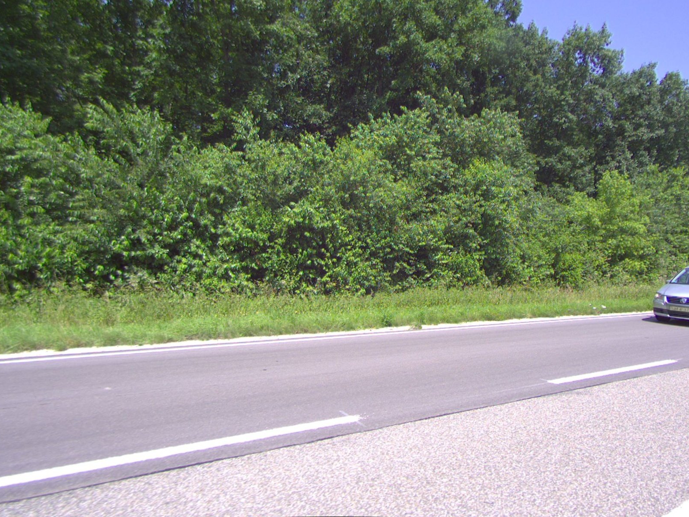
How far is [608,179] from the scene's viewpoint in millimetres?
22442

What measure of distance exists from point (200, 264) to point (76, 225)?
10.2 ft

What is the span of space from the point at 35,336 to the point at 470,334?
316 inches

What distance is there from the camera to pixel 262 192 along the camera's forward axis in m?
13.1

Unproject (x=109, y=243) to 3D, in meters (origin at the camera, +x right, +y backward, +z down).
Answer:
(-5.86, -10.48, -0.37)

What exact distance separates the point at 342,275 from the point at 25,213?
854cm

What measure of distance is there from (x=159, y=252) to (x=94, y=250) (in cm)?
147

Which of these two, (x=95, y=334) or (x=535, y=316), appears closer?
(x=95, y=334)

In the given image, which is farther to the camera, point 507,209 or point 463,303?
point 507,209

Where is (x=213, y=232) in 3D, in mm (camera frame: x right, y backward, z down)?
(-4196, -13485, -785)

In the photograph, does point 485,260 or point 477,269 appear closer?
point 477,269

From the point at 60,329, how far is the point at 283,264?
6.38m

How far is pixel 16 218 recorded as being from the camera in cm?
1012

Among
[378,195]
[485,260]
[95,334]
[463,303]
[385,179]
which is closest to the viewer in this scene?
[95,334]

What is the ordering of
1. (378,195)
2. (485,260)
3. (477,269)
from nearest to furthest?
(378,195)
(477,269)
(485,260)

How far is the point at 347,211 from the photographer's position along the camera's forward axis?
13707mm

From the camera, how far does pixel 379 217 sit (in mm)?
15832

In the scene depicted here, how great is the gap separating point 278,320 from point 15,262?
604 cm

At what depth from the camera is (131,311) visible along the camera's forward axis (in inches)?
356

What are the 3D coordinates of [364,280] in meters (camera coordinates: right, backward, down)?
(0.66, -13.86, 0.70)

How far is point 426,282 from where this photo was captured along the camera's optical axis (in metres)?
15.4

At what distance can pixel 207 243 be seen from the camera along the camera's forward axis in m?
12.3

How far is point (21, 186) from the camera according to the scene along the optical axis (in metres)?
10.1
